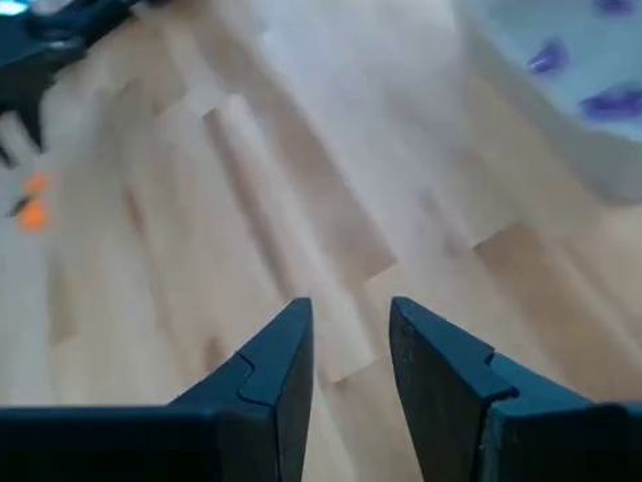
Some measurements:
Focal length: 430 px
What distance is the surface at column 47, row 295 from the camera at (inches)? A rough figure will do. Roughly 16 inches from the viewpoint.
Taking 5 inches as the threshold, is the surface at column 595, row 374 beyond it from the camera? Yes.
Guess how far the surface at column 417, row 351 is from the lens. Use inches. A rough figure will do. 3 inches, roughly.
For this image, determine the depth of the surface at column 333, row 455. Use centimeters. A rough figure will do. Roughly 27 centimeters.
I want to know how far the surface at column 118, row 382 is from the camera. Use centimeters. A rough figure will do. Estimated at 34 centimeters.
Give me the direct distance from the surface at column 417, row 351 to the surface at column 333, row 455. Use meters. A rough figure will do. Looks like 0.22 meters.
